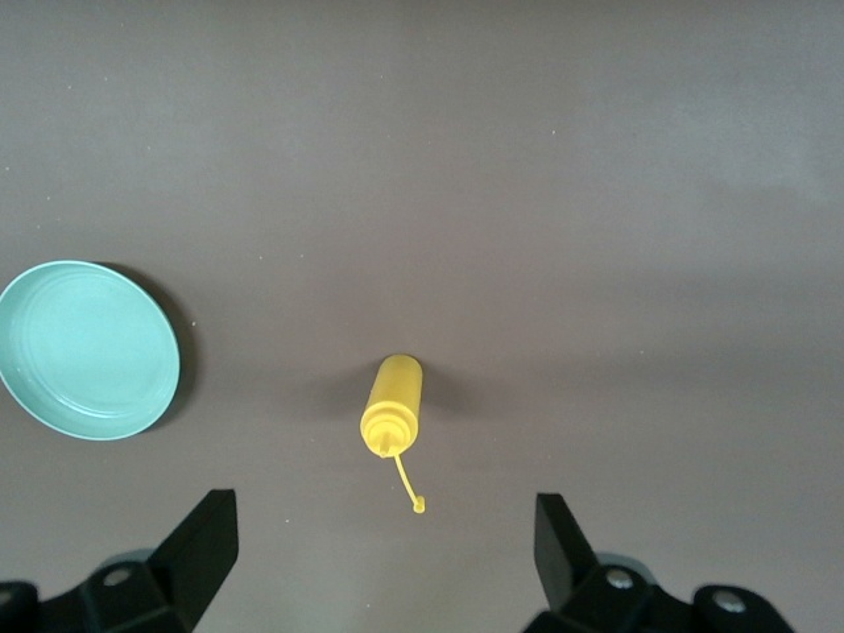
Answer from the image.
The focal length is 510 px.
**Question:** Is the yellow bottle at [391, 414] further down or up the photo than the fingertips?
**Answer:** up

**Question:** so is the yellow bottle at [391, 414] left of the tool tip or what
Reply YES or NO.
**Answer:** YES

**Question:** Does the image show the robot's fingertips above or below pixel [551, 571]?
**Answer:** above

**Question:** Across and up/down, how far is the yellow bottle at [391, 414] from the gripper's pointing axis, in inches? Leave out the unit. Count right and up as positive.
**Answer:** (-1, -2)

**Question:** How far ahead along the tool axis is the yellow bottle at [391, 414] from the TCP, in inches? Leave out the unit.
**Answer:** 10

